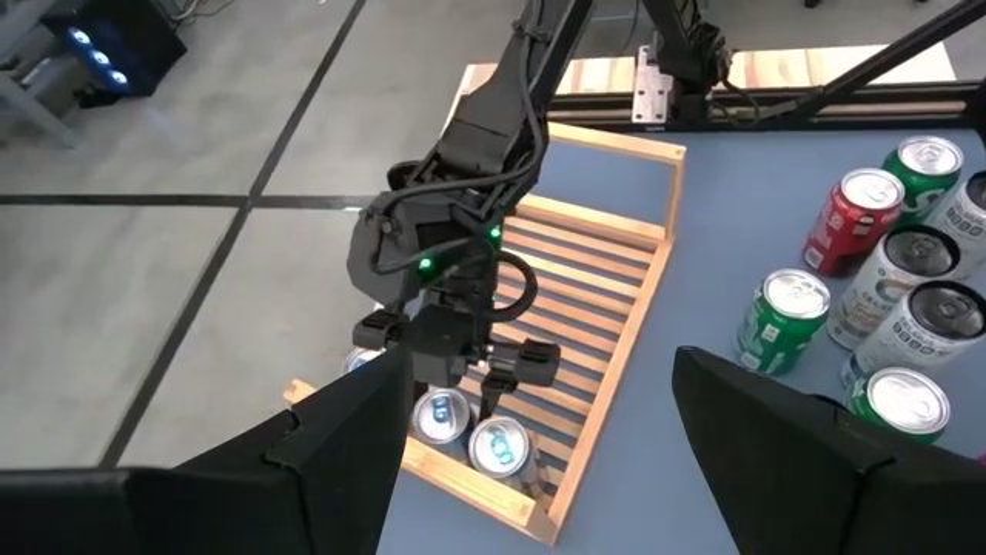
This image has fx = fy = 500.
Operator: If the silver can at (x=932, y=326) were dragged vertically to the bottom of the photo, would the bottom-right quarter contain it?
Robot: yes
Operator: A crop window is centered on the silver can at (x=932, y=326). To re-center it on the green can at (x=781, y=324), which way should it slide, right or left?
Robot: left
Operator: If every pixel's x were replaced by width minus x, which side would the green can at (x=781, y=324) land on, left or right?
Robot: left
